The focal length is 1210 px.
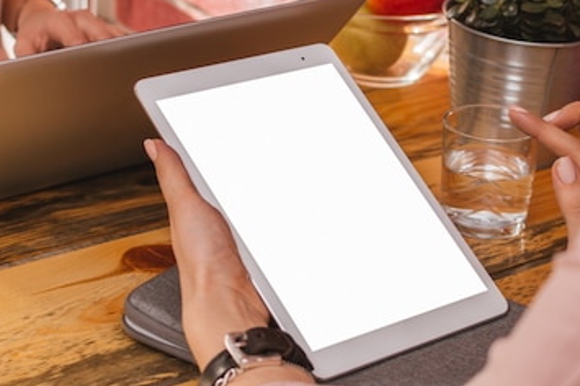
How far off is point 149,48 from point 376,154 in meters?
0.21

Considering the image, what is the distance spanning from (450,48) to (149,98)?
0.43 meters

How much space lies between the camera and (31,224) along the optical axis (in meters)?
1.09

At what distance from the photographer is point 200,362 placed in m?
0.83

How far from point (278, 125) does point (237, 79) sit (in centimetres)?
5

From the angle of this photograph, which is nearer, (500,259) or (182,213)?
(182,213)

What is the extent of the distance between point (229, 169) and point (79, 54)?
0.51 feet

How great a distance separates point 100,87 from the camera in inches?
40.6

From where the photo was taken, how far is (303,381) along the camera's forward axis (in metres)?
0.81

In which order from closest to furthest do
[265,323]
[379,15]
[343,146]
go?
1. [265,323]
2. [343,146]
3. [379,15]

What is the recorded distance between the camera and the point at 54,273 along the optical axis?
101 cm

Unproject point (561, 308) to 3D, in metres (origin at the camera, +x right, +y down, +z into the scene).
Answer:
(0.11, 0.05, 0.52)

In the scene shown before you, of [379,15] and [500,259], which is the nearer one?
[500,259]

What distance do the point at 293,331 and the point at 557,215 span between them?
393mm

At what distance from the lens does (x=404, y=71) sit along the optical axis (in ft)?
4.72

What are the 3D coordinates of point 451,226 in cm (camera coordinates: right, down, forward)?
(13, 3, 100)

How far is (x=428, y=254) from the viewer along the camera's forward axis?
0.98 metres

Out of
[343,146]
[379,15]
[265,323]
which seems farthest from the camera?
[379,15]

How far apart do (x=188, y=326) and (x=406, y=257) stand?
21cm

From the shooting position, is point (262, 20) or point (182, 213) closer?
point (182, 213)

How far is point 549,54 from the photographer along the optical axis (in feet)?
3.91

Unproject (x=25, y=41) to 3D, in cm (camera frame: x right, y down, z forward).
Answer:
(-32, -18, 146)

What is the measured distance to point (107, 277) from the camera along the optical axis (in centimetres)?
101
